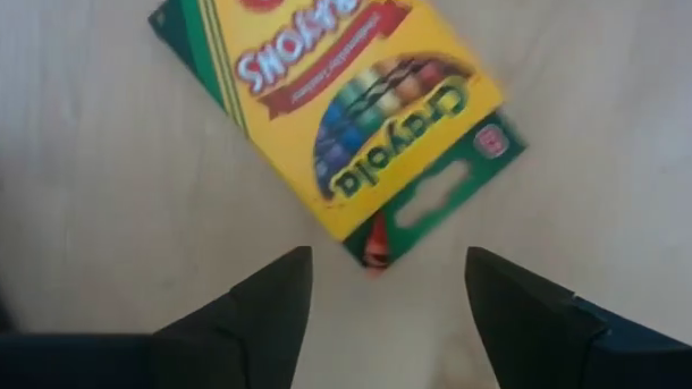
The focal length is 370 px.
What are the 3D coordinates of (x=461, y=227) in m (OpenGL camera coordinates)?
(0.040, -0.012, -0.128)

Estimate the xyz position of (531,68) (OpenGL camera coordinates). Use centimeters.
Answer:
(6.3, 4.3, -12.3)

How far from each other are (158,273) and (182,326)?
0.285 feet

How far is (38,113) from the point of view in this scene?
0.445 ft

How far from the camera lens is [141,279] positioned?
13.7 centimetres

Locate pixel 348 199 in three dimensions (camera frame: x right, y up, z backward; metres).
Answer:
(0.001, -0.002, -0.126)

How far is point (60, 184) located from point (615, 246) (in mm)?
201

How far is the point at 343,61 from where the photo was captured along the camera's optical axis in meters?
0.12

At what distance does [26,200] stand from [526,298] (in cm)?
17.0

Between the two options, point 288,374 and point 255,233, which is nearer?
point 288,374

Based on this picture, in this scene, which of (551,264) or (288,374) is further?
(551,264)

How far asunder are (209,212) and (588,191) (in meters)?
0.13

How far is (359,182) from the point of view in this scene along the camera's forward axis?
12.5 centimetres

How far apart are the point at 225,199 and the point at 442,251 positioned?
0.08m

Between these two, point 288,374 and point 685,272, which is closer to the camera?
point 288,374

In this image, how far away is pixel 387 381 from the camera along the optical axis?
0.13 m

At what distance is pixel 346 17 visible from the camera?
12.2cm

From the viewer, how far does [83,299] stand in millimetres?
138

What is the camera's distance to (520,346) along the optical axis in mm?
76

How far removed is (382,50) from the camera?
0.12m

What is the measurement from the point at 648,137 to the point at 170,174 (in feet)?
0.55
